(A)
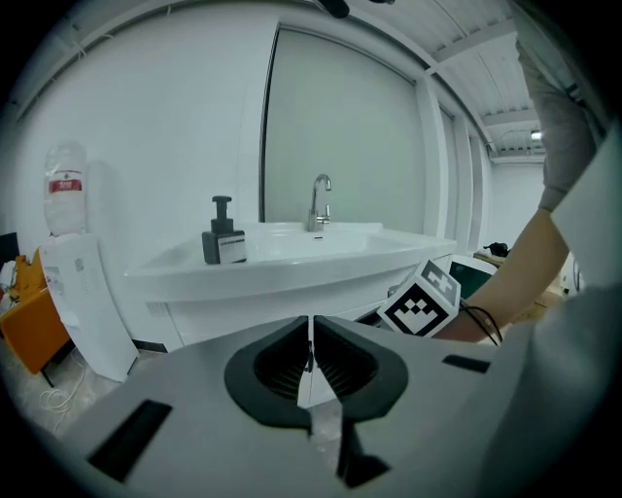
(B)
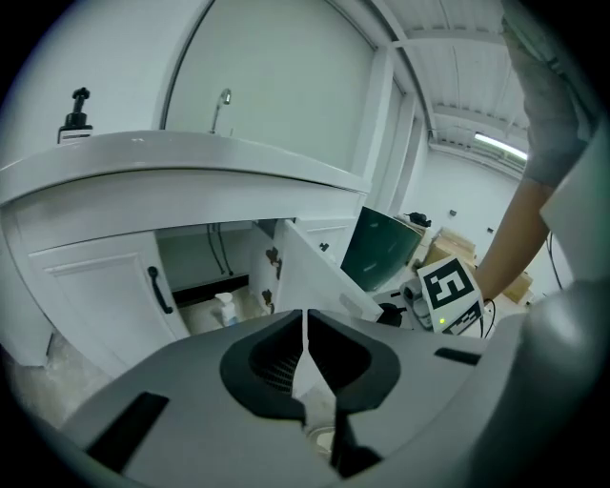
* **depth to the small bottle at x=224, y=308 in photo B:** 0.41 meters
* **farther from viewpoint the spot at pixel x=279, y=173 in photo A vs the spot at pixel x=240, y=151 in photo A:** the spot at pixel x=279, y=173 in photo A
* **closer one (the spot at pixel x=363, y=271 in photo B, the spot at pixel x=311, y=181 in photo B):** the spot at pixel x=311, y=181 in photo B
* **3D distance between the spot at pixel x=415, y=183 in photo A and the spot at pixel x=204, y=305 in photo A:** 1.69 meters
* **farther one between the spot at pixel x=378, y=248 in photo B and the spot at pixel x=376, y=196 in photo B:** the spot at pixel x=376, y=196 in photo B
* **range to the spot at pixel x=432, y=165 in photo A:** 1.11 meters
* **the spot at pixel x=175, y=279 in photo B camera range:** 0.66 meters
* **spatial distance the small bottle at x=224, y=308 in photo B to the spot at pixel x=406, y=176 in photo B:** 3.39 meters
